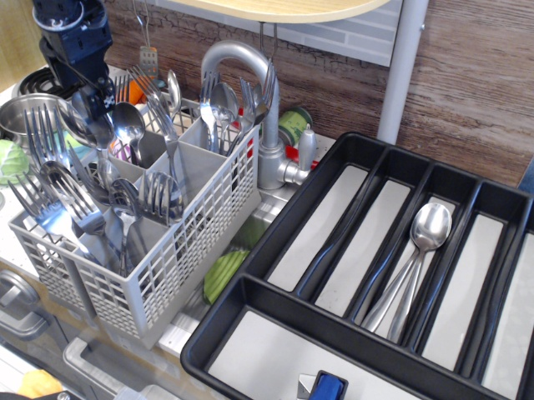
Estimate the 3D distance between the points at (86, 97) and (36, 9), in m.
0.084
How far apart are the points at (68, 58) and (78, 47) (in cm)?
1.3
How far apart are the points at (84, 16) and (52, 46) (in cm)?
5.3
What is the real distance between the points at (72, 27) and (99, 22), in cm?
3.1
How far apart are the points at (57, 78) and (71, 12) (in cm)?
12.2
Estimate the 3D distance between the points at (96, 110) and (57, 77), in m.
0.066
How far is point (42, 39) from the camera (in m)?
0.473
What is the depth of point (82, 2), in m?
0.401
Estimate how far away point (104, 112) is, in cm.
50.4
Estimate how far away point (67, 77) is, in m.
0.516
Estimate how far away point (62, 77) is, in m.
0.510
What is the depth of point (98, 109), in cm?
49.3
